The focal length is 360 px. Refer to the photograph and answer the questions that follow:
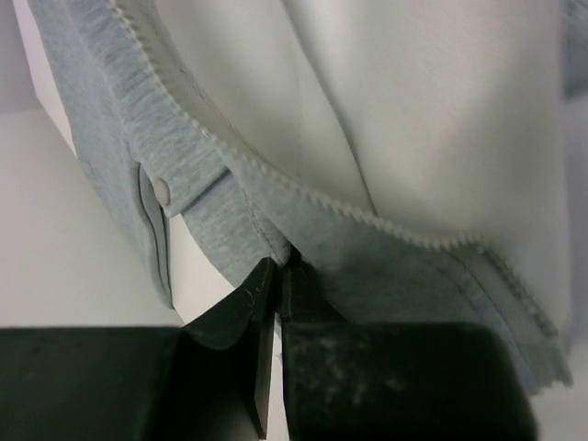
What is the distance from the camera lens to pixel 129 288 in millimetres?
485

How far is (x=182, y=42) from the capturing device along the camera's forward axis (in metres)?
0.14

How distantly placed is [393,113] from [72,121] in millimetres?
410

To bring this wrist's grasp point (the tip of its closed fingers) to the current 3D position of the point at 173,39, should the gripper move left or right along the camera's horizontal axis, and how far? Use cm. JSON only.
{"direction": "left", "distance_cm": 4.2}

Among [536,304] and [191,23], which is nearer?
[536,304]

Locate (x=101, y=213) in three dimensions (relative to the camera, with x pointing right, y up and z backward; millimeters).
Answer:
(-289, 11, -528)

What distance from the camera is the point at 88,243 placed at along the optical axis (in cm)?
49.9

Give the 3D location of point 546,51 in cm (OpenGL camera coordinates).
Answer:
(5.8, 3.9, -8.3)

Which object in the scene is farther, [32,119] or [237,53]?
[32,119]

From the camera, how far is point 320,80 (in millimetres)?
131

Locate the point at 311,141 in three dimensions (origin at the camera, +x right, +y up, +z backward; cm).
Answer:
(0.6, 3.0, -13.9)

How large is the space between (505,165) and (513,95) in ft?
0.06

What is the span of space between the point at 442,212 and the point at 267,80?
0.08 meters

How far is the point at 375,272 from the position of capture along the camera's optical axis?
0.12 m

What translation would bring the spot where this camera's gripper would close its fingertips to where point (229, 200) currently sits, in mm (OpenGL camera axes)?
(-29, 29, -40)

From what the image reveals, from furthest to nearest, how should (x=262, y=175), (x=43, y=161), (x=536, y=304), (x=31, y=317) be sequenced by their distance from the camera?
(x=43, y=161) → (x=31, y=317) → (x=262, y=175) → (x=536, y=304)

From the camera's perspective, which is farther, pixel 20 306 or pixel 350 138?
pixel 20 306

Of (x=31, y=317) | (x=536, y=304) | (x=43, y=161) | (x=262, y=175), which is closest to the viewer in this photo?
(x=536, y=304)

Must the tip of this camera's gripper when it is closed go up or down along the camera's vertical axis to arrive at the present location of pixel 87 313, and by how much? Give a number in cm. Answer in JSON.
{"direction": "down", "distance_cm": 9.9}

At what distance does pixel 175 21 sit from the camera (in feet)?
0.46

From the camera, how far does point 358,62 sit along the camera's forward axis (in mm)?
119

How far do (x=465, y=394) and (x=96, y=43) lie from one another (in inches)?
10.68

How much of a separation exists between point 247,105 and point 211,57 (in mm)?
23

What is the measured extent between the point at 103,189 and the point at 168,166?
11.38 inches

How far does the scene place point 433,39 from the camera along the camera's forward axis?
10.0cm

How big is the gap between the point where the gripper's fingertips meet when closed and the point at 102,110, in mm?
274

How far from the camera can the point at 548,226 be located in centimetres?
9.7
